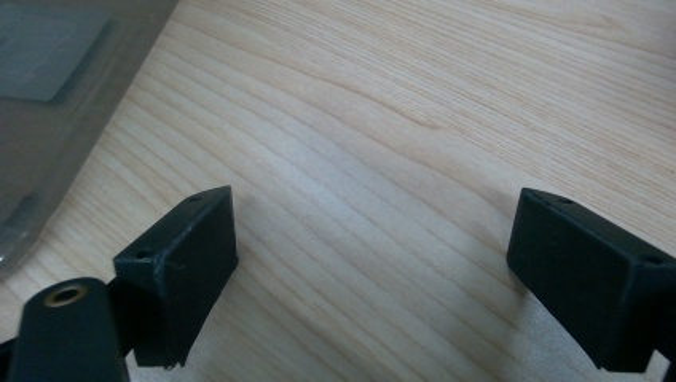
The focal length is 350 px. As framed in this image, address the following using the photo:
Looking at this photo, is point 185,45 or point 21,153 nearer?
point 21,153

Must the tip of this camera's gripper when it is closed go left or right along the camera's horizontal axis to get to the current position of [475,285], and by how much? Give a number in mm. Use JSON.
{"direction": "right", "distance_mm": 30}

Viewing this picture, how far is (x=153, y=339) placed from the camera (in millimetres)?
63

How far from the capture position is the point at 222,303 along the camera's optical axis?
0.314 feet

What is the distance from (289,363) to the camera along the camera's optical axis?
89 millimetres

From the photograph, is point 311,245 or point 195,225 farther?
point 311,245

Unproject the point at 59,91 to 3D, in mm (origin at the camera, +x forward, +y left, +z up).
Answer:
(130, 105, 37)

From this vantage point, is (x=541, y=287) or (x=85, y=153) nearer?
(x=541, y=287)

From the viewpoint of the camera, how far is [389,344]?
9.0 centimetres

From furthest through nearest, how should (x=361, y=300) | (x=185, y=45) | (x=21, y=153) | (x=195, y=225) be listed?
(x=185, y=45) → (x=21, y=153) → (x=361, y=300) → (x=195, y=225)

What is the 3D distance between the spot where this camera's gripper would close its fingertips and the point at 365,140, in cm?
2.5

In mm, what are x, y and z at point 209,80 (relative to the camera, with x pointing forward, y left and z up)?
(135, 50, 43)

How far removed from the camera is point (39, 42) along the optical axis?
0.141 meters

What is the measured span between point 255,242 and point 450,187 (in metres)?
0.064

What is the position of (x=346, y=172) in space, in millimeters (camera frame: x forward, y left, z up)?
(115, -3, 6)

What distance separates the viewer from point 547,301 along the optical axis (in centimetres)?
7.6

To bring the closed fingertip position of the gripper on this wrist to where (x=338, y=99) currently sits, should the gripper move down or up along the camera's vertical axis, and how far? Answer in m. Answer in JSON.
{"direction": "up", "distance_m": 0.041}

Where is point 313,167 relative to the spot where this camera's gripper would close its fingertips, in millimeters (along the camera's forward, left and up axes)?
(3, 17, 14)

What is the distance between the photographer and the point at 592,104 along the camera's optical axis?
128 millimetres

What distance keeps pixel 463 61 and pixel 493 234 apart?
0.074 metres

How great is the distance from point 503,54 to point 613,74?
4.2 centimetres

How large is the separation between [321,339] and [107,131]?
4.11 inches

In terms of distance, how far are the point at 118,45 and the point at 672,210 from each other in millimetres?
209

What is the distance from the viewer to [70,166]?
116 millimetres

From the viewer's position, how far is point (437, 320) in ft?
0.306

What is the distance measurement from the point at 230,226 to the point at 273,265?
0.068 feet

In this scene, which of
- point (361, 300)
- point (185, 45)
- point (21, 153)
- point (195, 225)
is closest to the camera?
point (195, 225)
